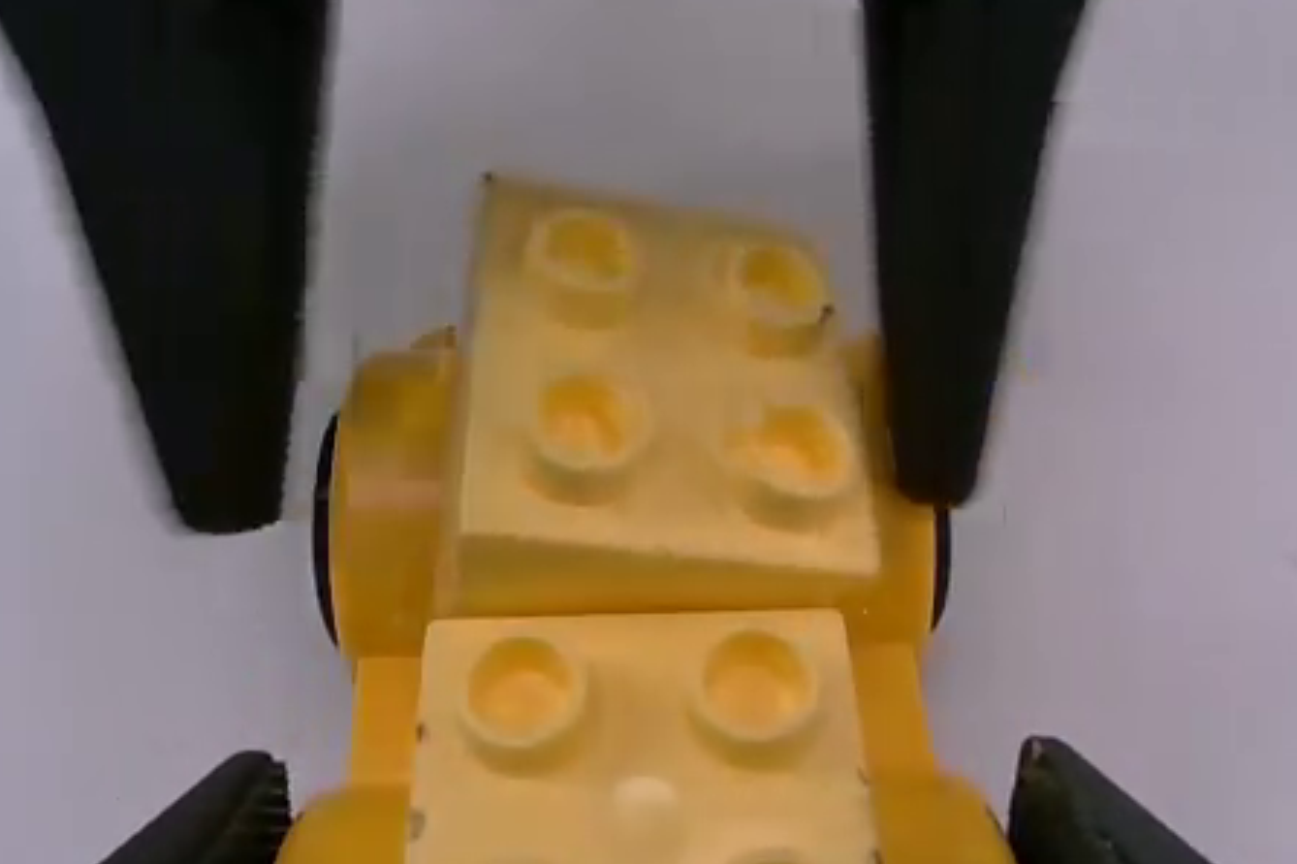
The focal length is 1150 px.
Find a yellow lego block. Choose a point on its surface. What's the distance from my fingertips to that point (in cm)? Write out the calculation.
Where the fingertips would meet: pixel (642, 812), depth ~ 9.5 cm
Yellow lego block: pixel (647, 859), depth ~ 7.2 cm
Ahead = object depth - fingertip depth = 7.2 - 9.5 = -2.3 cm
Right of the fingertips ~ 0.0 cm
Down from the fingertips ~ -0.5 cm
Distance = sqrt(ahead**2 + right**2 + down**2) = sqrt((-2.3)**2 + 0.0**2 + (-0.5)**2) = 2.4 cm
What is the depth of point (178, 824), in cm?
7.8
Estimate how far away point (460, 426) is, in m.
0.09
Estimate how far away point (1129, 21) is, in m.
0.20
